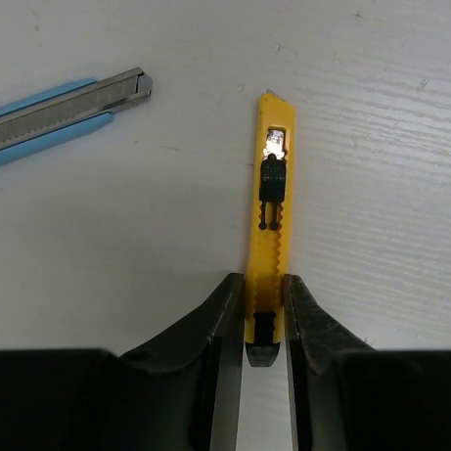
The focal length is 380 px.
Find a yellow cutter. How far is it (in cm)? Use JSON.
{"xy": [271, 214], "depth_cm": 14.2}
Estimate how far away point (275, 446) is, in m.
0.163
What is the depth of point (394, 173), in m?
0.147
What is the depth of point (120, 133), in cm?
14.5
